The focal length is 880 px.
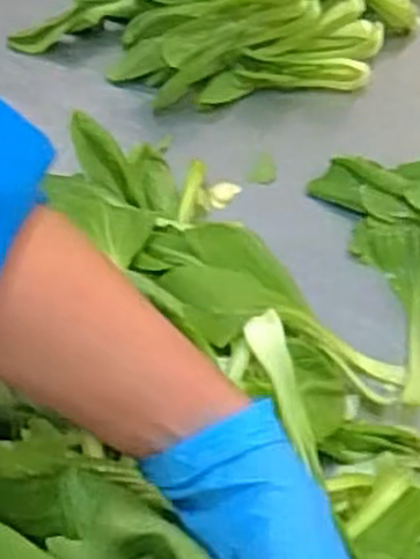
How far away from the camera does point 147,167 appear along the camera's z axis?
70.6 cm

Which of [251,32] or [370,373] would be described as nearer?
[370,373]

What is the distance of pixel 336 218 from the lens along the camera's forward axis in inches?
27.80

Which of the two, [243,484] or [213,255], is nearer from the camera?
[243,484]

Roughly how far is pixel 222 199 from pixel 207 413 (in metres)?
0.340

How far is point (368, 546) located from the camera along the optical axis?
520mm

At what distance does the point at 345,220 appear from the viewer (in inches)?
27.68

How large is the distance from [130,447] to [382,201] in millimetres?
363

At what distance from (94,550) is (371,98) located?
0.539 meters

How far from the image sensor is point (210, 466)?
0.391 m

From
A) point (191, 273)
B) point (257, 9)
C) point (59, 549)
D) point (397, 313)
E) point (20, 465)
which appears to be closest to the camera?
point (59, 549)

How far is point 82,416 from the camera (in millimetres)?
405

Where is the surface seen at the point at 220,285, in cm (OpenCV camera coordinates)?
(0.7, 0.3, 58.9)

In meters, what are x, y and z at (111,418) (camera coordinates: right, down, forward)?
(-0.043, 0.060, 0.401)

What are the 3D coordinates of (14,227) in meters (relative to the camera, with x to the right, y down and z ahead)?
(-0.083, -0.023, 0.376)

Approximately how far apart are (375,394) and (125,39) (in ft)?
1.346

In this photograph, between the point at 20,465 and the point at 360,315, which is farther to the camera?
the point at 360,315

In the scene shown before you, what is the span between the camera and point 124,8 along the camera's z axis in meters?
0.829

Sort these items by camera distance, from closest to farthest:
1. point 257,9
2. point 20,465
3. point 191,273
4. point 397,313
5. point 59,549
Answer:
point 59,549 < point 20,465 < point 191,273 < point 397,313 < point 257,9

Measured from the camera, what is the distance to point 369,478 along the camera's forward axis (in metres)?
0.559

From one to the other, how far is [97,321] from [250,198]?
35.5 centimetres

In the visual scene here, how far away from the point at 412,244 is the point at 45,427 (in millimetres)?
321

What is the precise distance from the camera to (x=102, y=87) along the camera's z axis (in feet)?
2.619
